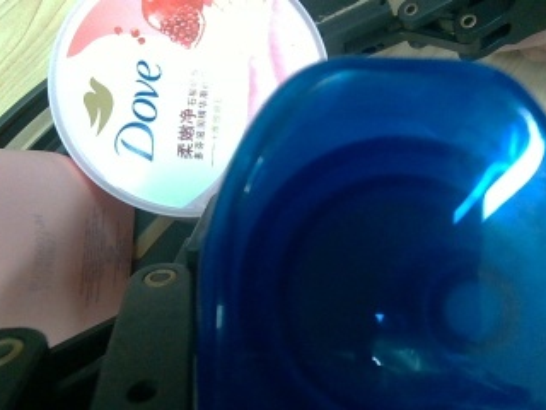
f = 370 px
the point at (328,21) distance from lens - 15.4 cm
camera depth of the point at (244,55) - 13.0 cm
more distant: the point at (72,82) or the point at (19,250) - the point at (72,82)
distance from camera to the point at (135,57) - 12.8 cm
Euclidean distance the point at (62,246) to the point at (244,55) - 8.6 cm
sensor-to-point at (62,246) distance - 11.1 cm
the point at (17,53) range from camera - 19.8 cm
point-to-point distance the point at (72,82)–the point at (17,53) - 10.6 cm
